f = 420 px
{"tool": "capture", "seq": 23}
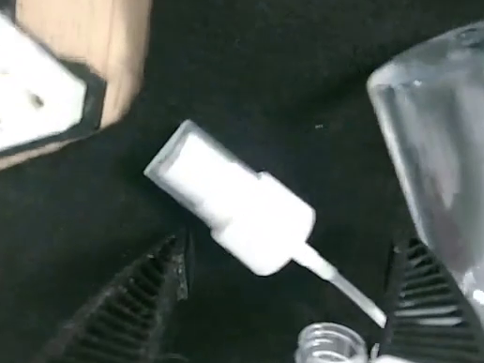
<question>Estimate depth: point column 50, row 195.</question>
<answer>approximately 12.0 centimeters</answer>
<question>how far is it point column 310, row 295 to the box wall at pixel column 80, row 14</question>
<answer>approximately 10.7 centimeters</answer>
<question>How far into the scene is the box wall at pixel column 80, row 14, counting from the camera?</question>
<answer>approximately 10.8 centimeters</answer>
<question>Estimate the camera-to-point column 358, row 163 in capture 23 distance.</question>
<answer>approximately 13.0 centimeters</answer>
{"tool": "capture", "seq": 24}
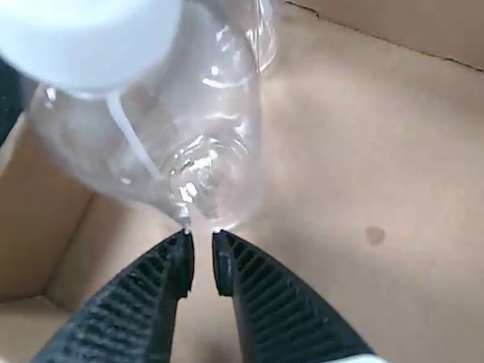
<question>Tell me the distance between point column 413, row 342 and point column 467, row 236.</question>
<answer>approximately 4.1 centimeters</answer>
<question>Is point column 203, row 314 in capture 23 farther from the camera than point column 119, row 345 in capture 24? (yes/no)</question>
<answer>yes</answer>
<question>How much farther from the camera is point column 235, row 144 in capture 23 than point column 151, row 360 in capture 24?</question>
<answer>3.3 centimeters</answer>
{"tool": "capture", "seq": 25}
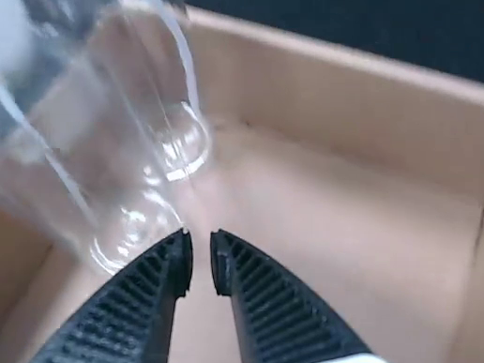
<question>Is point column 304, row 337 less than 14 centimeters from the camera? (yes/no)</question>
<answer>yes</answer>
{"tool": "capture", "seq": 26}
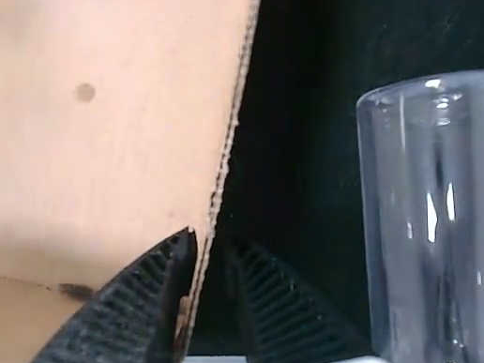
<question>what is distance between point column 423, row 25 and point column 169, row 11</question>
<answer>approximately 8.6 centimeters</answer>
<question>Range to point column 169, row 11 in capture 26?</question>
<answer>approximately 15.1 centimeters</answer>
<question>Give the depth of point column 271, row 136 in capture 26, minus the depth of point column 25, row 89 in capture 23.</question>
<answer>4.3 centimeters</answer>
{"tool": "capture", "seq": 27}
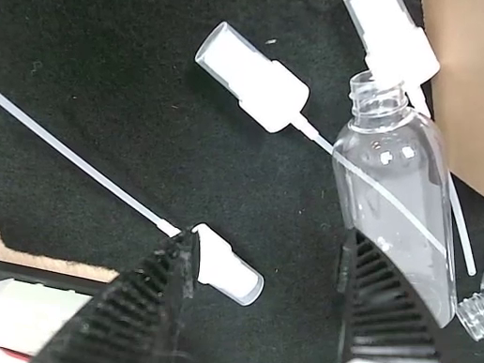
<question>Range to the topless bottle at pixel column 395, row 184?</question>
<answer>approximately 15.7 centimeters</answer>
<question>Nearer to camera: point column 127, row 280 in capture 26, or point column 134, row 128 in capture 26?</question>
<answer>point column 127, row 280 in capture 26</answer>
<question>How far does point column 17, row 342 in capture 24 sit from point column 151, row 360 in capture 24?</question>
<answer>approximately 4.9 centimeters</answer>
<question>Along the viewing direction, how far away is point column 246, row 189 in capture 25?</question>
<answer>approximately 18.0 centimeters</answer>
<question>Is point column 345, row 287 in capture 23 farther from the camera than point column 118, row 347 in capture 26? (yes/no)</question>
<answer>yes</answer>
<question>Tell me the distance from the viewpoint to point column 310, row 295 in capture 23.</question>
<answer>approximately 14.0 centimeters</answer>
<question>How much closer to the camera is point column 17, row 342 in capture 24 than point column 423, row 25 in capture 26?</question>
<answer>2.7 centimeters</answer>
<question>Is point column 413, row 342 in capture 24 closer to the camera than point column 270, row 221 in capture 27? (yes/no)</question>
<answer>yes</answer>
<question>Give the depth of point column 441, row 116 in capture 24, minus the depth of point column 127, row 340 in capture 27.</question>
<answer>6.7 centimeters</answer>
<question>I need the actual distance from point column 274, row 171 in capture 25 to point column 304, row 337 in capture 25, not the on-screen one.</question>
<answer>approximately 10.1 centimeters</answer>
